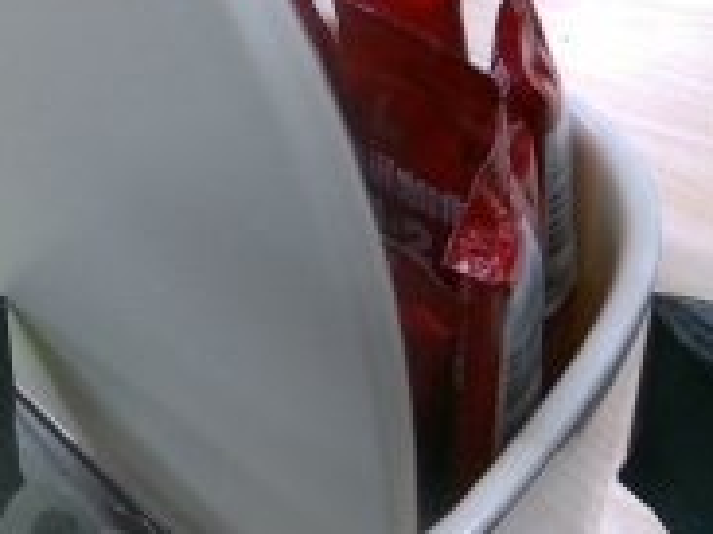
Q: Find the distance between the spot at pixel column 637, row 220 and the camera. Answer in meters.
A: 0.105 m
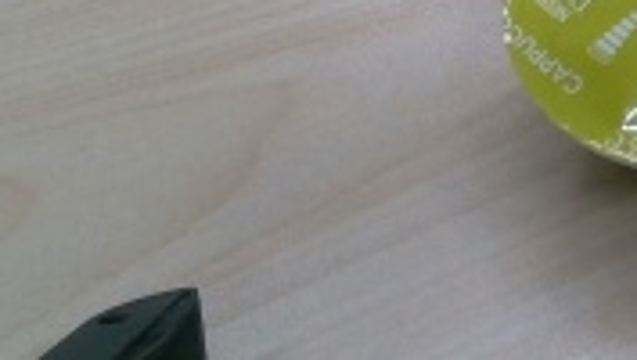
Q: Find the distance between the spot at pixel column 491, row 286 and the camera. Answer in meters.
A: 0.113 m
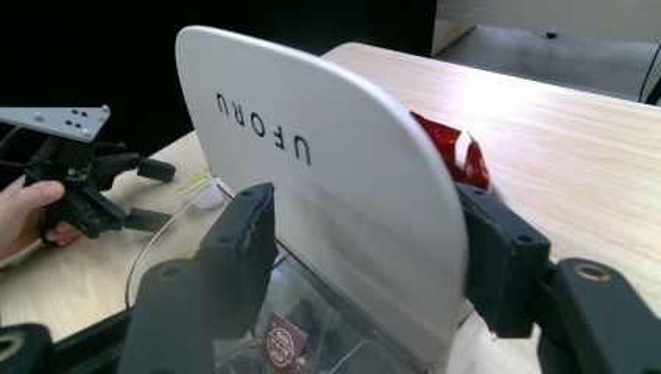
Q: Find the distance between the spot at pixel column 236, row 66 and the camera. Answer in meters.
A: 0.117 m
